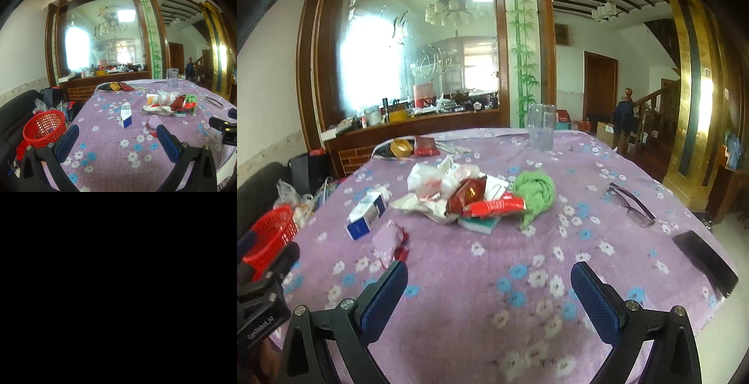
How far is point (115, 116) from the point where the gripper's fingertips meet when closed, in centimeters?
21.0

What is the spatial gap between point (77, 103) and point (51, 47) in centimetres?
111.4

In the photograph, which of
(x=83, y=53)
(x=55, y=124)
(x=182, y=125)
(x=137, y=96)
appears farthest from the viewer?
(x=83, y=53)

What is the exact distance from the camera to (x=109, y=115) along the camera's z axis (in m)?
0.353

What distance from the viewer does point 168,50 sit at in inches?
34.55

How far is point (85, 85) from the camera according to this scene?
1075 millimetres

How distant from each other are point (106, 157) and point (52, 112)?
32.6cm

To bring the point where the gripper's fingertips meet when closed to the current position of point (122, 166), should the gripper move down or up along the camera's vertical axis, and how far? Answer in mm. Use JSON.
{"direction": "down", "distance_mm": 104}

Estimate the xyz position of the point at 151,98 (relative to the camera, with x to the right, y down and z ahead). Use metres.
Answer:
(0.158, 0.000, 0.404)

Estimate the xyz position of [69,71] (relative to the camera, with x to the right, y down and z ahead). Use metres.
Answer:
(-0.767, -0.440, 1.260)

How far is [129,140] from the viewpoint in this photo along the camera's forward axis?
0.727 ft

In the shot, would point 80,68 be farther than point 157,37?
Yes

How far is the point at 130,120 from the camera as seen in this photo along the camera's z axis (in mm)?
280

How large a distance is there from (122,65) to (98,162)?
100.8 cm

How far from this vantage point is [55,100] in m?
1.008

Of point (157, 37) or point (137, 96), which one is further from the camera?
point (157, 37)

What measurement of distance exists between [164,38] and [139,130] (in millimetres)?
1138

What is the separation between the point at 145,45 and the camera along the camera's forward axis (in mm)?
929

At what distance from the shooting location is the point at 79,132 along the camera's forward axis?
0.847ft

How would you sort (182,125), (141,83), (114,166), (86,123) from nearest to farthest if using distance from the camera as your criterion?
(114,166) → (182,125) → (86,123) → (141,83)

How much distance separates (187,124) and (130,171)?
0.234m

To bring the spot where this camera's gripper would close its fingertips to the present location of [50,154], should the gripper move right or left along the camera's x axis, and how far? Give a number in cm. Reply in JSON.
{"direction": "left", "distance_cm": 5.4}

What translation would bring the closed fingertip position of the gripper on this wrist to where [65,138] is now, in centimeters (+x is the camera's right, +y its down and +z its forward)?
(-5.3, 0.5, -5.6)

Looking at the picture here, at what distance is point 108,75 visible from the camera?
3.272 ft

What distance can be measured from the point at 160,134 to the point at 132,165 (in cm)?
11.1

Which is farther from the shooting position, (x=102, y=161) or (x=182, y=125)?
(x=182, y=125)

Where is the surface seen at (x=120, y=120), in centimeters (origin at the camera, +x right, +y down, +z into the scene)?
(0.9, 7.6, 31.4)
